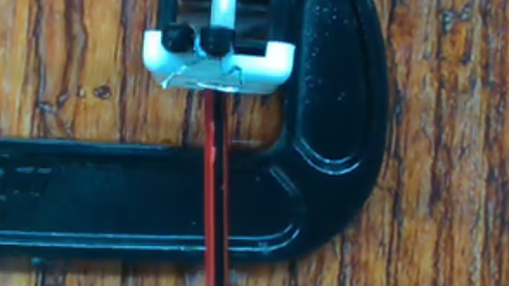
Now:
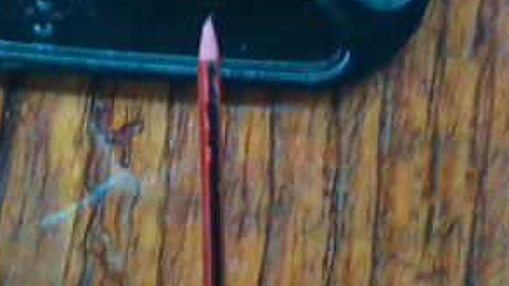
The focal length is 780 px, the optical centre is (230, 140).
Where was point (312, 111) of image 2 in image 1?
[269, 278]
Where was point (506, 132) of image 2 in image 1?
out of view
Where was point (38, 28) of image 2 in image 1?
out of view
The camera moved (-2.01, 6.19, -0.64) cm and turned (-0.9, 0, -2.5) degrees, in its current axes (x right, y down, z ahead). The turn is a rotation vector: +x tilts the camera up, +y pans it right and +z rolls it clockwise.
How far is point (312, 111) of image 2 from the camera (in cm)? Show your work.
Match in image 1: (269, 278)
Lens distortion: small
Without the rotation = (269, 278) rotated by (0.9, 0, 2.5) degrees = (263, 267)
Shift in y = 267 − 111 = 156 px
Pixels from centre = 267 − 140 = 127 px
Depth = (focal length × move down − pixels from centre × move ahead) / shift = (780 × 6.19 − 127 × (-0.64)) / 156 = (4828.2 − (-81.28)) / 156 = 4909.48 / 156 = 31.5 cm
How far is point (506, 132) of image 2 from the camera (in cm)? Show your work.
Match in image 1: out of view, so can't triangulate
Depth ≈ 31.8 cm
